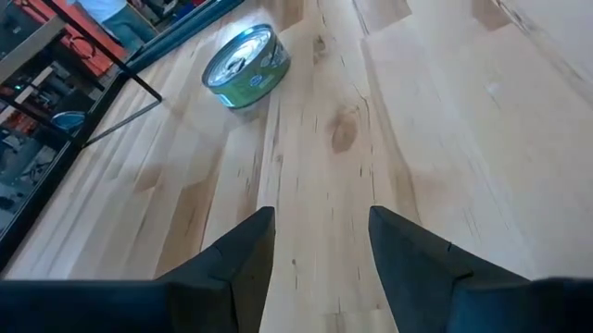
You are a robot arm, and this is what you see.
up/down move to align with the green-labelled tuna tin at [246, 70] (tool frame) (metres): 0.047 up
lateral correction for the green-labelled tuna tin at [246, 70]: left
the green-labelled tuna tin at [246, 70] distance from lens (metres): 0.261
